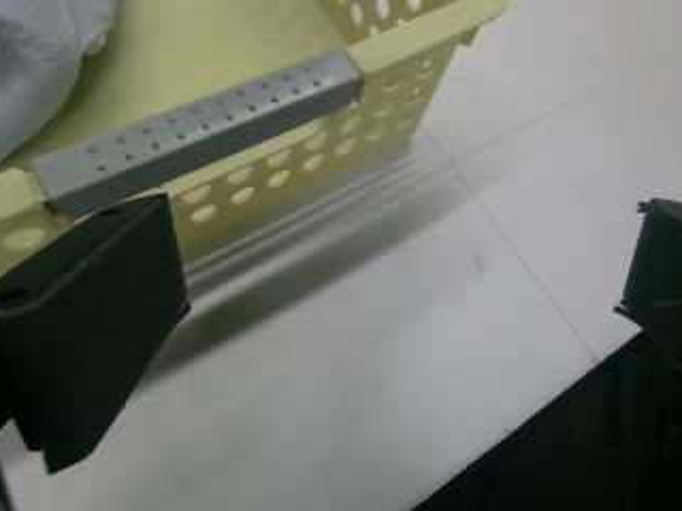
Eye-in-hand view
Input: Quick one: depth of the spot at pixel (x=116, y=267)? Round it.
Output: Around 7 cm.
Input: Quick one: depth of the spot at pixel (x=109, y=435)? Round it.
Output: Around 15 cm.
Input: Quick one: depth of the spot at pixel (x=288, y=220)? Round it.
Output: Around 19 cm.
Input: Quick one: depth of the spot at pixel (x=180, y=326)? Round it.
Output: Around 16 cm.
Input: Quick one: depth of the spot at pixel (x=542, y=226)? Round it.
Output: Around 20 cm.
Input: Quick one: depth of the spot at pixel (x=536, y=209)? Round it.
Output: Around 20 cm.
